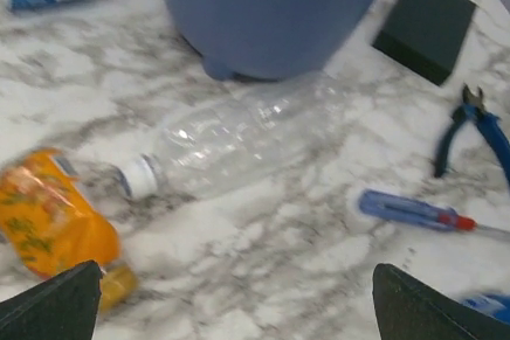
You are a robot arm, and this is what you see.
1. Determine the left-right offset of the screwdriver at (381, 205) from the fingertips. Use centimetres.
12.6 cm right
2. How far away is the bottle at (225, 146) from the hand's fingertips in centimetres?
28.6 cm
3. The blue bin at (267, 2), left or right of the fingertips, and how much in centimetres?
1.6 cm right
